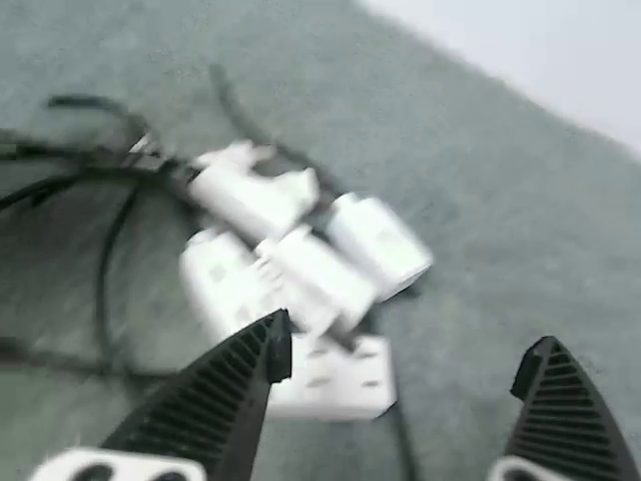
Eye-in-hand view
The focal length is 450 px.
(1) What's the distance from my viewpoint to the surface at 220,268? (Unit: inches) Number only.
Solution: 8.0
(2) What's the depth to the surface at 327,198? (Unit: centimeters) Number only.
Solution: 25.0
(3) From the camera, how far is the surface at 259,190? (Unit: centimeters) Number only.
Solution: 23.0
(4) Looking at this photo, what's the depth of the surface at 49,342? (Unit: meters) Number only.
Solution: 0.172
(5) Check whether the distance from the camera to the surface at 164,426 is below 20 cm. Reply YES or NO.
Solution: YES
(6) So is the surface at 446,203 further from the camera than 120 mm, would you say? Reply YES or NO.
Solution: YES
